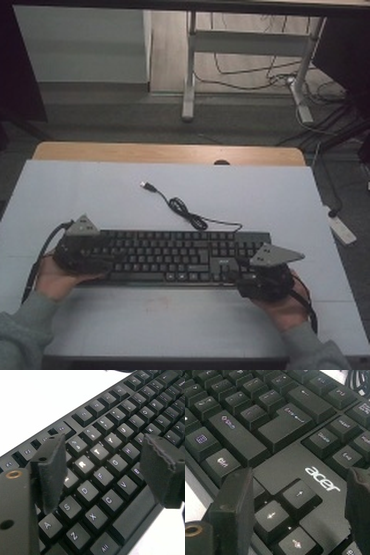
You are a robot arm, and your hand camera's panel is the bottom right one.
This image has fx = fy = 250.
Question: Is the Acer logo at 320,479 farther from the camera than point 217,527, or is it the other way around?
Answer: The farther one is the Acer logo at 320,479.

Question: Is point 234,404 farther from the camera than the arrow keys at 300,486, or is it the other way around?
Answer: The farther one is point 234,404.

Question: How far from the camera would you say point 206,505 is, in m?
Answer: Somewhere near 0.15 m.

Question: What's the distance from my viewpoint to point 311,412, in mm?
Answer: 170 mm from the camera.

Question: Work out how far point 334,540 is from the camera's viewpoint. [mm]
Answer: Close to 120 mm.

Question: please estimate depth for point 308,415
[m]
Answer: Depth: 0.17 m.

